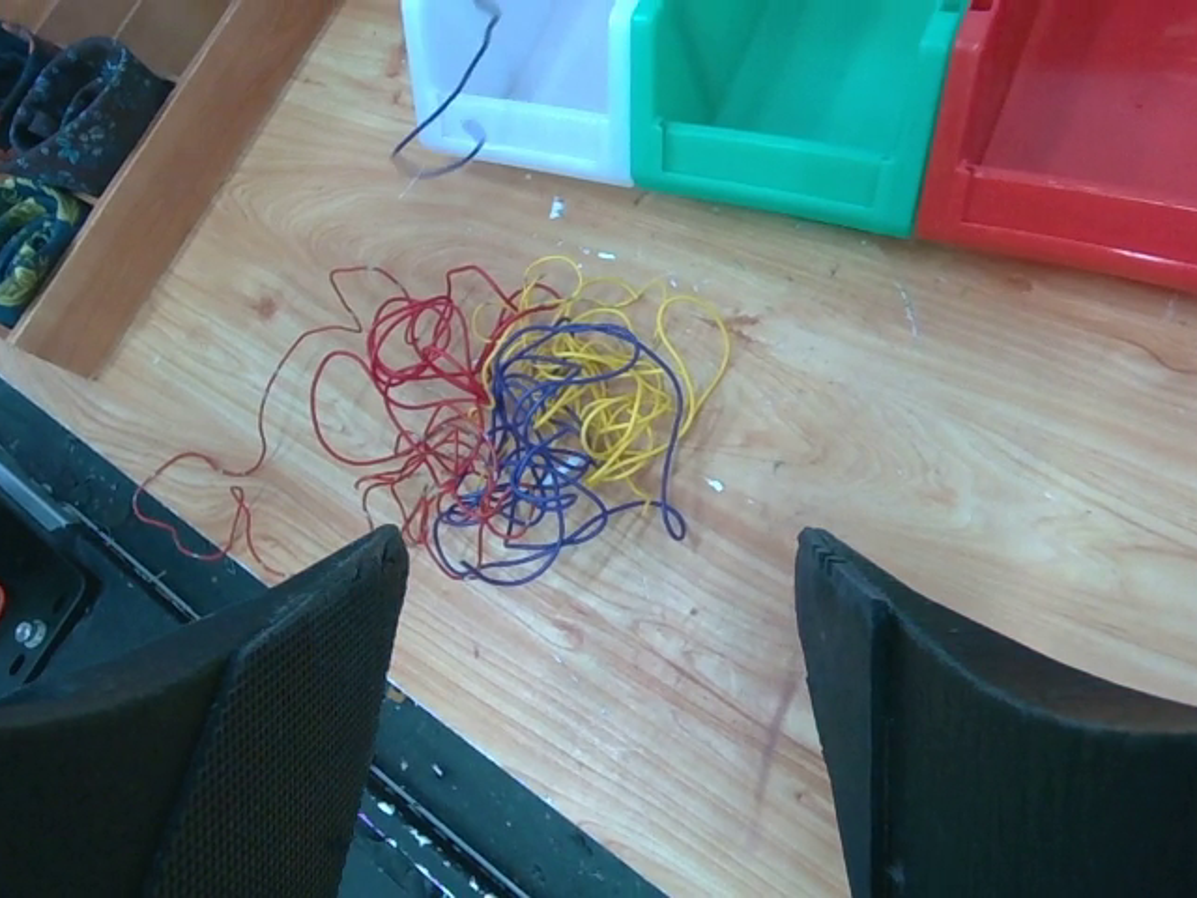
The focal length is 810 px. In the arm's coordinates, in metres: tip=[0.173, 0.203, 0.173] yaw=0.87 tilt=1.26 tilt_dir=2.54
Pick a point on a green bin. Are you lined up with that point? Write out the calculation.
Green bin: pixel (788, 85)
Going straight down, the gripper lands at: (757, 655)
Error right in the picture ~ 0.030 m
Error up in the picture ~ 0.256 m
Picture right, in the arm's axes = (cos(yaw), sin(yaw)) = (cos(0.87), sin(0.87)) = (0.645, 0.764)
Picture up, in the arm's axes = (-sin(yaw), cos(yaw)) = (-0.764, 0.645)
Move = error right * picture right + error up * picture up = 0.030 * (0.645, 0.764) + 0.256 * (-0.764, 0.645) = (-0.176, 0.188) m
Goal = tip + move = (0.173, 0.203) + (-0.176, 0.188) = (-0.003, 0.391) m
Length of the move = sqrt((-0.176)**2 + 0.188**2) = 0.258 m
Lined up (within 0.02 m)? 0.258 >= 0.02, so no
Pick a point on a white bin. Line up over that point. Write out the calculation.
White bin: pixel (539, 130)
Going straight down, the gripper lands at: (757, 655)
Error right in the picture ~ -0.078 m
Error up in the picture ~ 0.227 m
Picture right, in the arm's axes = (cos(yaw), sin(yaw)) = (cos(0.87), sin(0.87)) = (0.645, 0.764)
Picture up, in the arm's axes = (-sin(yaw), cos(yaw)) = (-0.764, 0.645)
Move = error right * picture right + error up * picture up = -0.078 * (0.645, 0.764) + 0.227 * (-0.764, 0.645) = (-0.224, 0.087) m
Goal = tip + move = (0.173, 0.203) + (-0.224, 0.087) = (-0.051, 0.290) m
Length of the move = sqrt((-0.224)**2 + 0.087**2) = 0.240 m
Lined up to begin with (within 0.02 m)? 0.240 >= 0.02, so no
